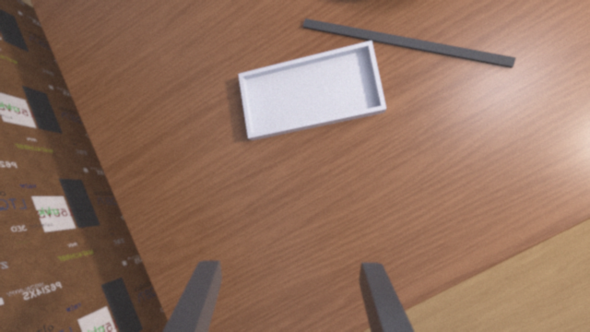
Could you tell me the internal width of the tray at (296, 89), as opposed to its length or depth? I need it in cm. 6
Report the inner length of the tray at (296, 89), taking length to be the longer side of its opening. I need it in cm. 12
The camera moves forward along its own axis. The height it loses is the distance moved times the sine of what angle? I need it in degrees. 78
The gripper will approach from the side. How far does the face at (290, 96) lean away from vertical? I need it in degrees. 90
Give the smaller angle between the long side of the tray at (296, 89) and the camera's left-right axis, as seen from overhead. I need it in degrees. 10
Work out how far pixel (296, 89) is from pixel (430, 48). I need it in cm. 13
